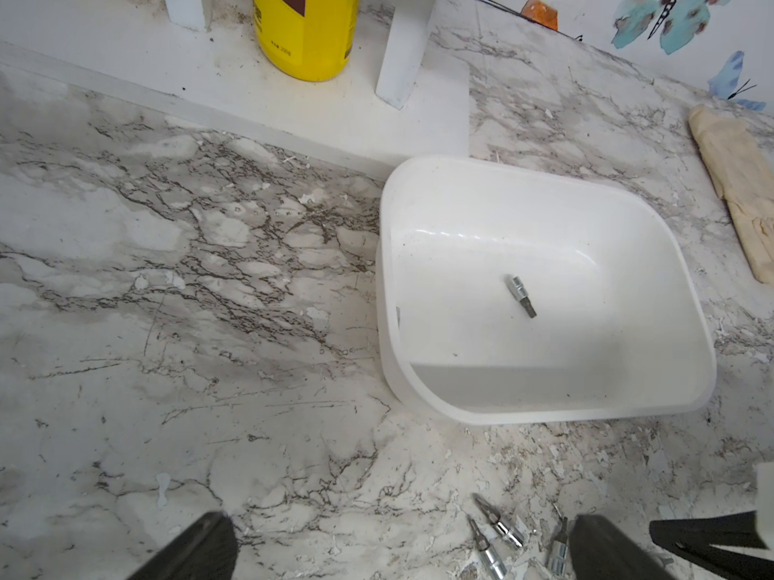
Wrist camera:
With respect to the gripper tips, the lateral displacement of the storage box at pixel (576, 343) is 14.8 centimeters right.
